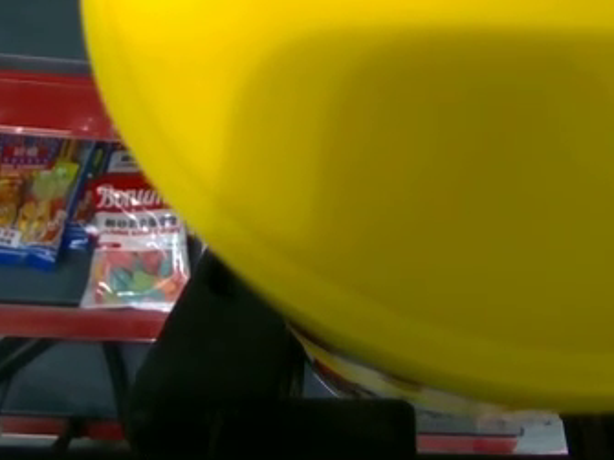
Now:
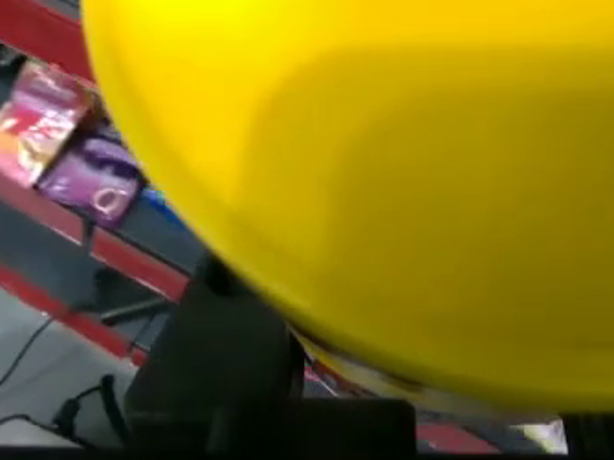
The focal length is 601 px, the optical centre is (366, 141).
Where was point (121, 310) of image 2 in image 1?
out of view
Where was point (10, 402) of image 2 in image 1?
out of view
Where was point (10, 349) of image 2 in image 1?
out of view
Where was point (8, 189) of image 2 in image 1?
out of view
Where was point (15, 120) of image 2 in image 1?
out of view
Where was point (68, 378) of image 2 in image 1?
out of view
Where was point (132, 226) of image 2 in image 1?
out of view
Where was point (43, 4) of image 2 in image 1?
out of view
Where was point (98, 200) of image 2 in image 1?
out of view
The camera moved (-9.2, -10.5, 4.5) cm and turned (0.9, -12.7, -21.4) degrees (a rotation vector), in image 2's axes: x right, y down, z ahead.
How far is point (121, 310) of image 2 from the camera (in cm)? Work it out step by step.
Same point in image 1: out of view, so can't triangulate
Depth ≈ 104.0 cm
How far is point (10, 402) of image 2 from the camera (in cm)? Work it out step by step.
Same point in image 1: out of view, so can't triangulate
Depth ≈ 103.2 cm
